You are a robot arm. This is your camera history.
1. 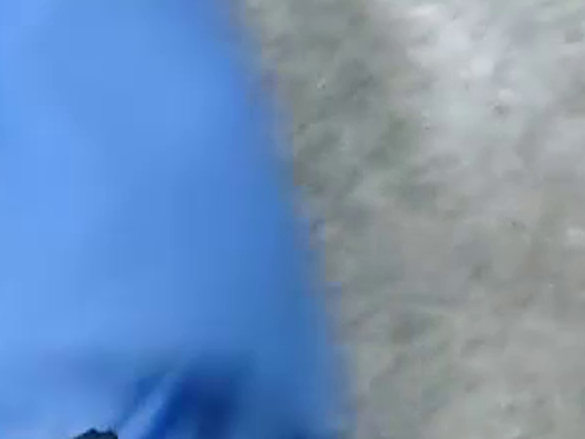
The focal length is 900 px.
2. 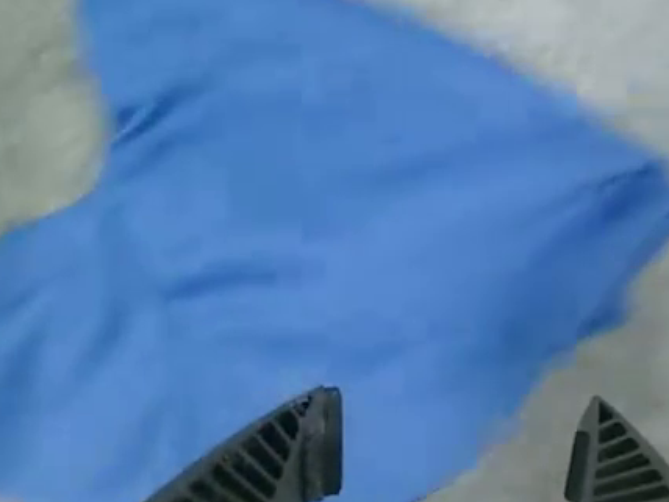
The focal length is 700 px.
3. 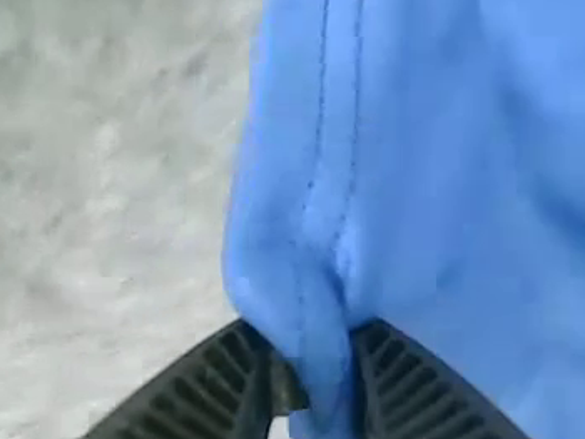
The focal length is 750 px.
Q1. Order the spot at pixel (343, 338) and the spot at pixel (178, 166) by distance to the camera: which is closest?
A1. The spot at pixel (343, 338).

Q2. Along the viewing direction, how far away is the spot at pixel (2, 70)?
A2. Roughly 22.1 centimetres.

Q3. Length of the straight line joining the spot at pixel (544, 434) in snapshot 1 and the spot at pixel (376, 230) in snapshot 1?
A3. Roughly 6.2 centimetres.

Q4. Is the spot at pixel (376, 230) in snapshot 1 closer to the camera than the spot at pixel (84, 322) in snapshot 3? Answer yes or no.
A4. Yes.

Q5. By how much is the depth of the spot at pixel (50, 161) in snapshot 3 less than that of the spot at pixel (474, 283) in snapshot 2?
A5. 5.7 centimetres.

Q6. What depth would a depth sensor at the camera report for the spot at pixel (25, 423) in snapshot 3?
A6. Roughly 26.2 centimetres.

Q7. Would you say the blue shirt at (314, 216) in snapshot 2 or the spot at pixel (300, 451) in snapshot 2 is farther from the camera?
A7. The blue shirt at (314, 216) in snapshot 2.

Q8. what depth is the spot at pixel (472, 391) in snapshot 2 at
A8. Roughly 28.7 centimetres.

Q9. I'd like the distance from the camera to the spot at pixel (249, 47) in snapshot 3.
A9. Roughly 21.5 centimetres.

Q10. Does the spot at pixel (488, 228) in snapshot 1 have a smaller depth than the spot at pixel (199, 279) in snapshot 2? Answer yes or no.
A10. Yes.

